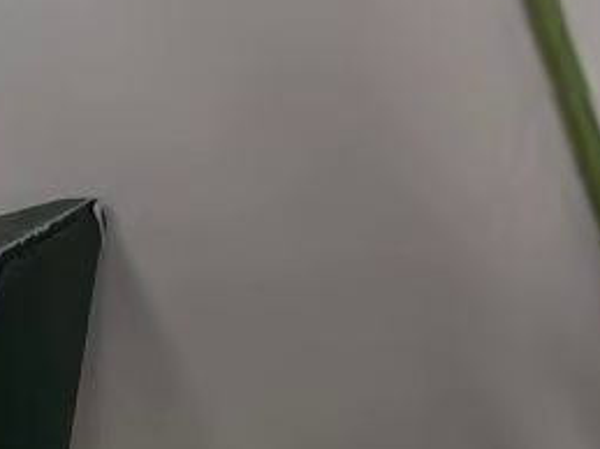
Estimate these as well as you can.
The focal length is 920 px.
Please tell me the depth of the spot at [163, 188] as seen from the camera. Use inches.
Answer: approx. 4.1 inches
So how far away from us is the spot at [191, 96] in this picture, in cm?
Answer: approx. 10.5 centimeters
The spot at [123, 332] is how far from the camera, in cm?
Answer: approx. 10.0 centimeters
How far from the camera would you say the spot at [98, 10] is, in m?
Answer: approx. 0.105 meters
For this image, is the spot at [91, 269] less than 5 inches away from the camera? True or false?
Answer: true
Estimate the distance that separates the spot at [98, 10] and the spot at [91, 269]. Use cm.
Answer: approx. 3.0 centimeters
